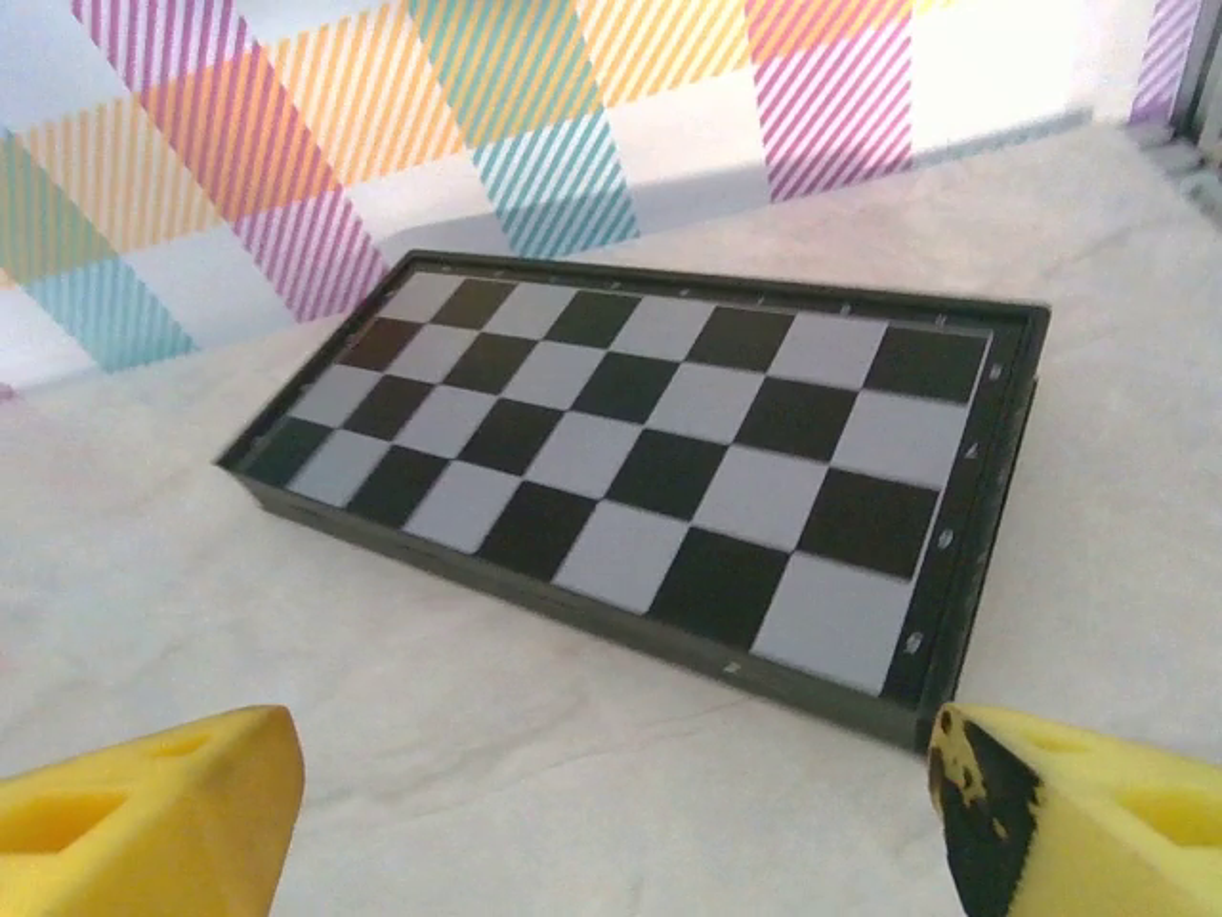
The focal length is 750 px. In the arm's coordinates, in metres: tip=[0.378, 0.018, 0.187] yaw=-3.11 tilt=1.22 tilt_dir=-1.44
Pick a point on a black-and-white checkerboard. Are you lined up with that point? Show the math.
Black-and-white checkerboard: pixel (650, 469)
Where the gripper would land if lowered vertically: below the picture
Error right in the picture: about -0.018 m
Error up in the picture: about 0.168 m
Picture right, in the arm's axes = (cos(yaw), sin(yaw)) = (cos(-3.11), sin(-3.11)) = (-1.000, -0.032)
Picture up, in the arm's axes = (-sin(yaw), cos(yaw)) = (0.032, -1.000)
Move = error right * picture right + error up * picture up = -0.018 * (-1.000, -0.032) + 0.168 * (0.032, -1.000) = (0.023, -0.167) m
Target = tip + move = (0.378, 0.018) + (0.023, -0.167) = (0.401, -0.149) m
Length of the move = sqrt(0.023^2 + (-0.167)^2) = 0.169 m
Lined up (within 0.02 m)? 0.169 >= 0.02, so no
